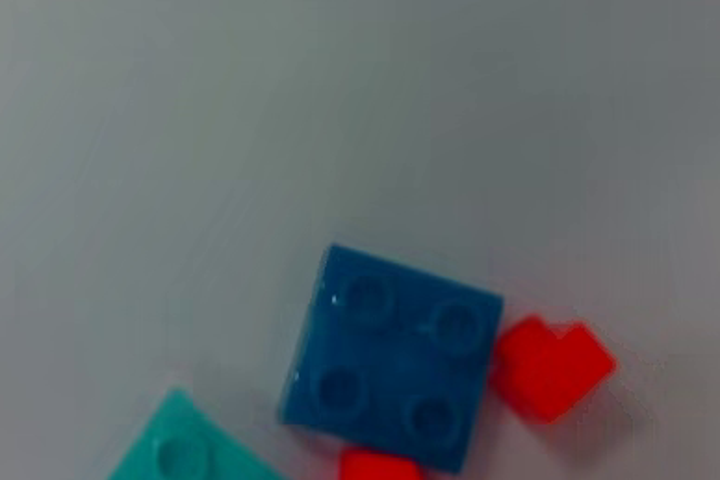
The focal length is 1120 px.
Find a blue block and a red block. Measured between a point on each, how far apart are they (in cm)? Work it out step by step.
Blue block: at (398, 343), depth ≈ 18.8 cm
Red block: at (550, 367), depth ≈ 18.9 cm
Difference in the image plane ≈ 2.6 cm
Depth difference = 18.9 - 18.8 = 0.1 cm
Total distance = √(difference in the image plane² + depth difference²) = √(2.6² + 0.1²) = 2.6 cm
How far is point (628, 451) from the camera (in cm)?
19.8
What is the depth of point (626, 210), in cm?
20.7
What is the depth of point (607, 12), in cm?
21.5
